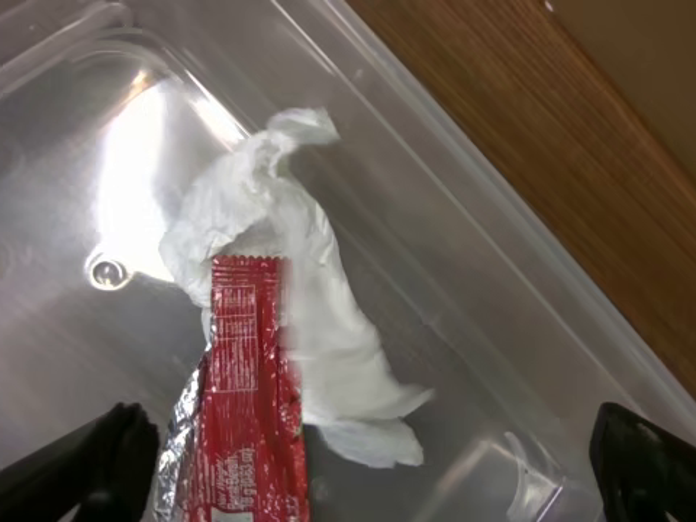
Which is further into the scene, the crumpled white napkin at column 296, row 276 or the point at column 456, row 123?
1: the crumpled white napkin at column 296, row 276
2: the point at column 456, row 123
2
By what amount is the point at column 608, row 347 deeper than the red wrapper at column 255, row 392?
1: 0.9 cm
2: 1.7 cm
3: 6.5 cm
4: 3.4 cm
3
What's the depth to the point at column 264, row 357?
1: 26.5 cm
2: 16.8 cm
2
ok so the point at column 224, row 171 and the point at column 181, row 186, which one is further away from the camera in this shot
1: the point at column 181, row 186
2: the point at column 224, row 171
1
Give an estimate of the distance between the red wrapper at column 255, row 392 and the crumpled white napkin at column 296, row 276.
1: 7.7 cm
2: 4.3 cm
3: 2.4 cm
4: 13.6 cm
2
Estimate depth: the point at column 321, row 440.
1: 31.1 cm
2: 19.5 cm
2
